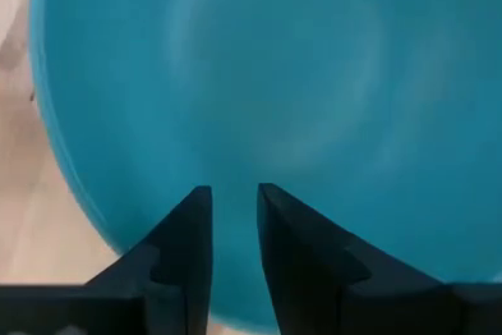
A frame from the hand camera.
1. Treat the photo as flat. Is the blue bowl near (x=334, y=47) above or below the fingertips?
above
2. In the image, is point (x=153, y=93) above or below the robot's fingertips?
above
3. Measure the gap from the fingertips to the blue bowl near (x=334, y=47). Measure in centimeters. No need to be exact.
8
